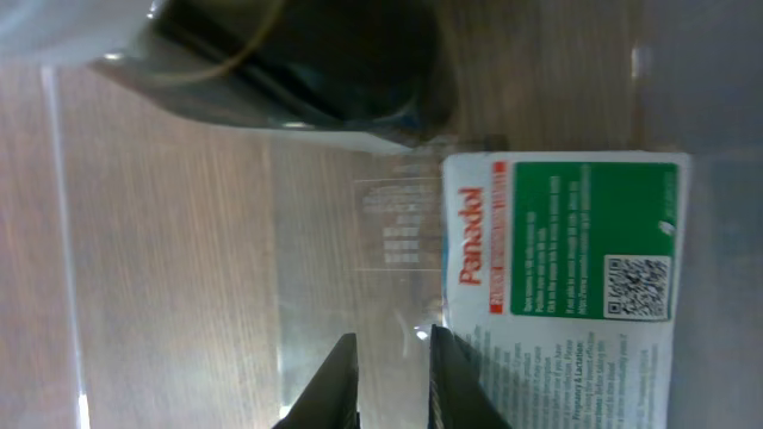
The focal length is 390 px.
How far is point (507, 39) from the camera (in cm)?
11.6
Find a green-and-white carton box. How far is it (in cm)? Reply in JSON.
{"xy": [565, 219], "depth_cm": 7.9}
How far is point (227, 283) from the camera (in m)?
0.14
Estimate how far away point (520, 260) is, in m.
0.08
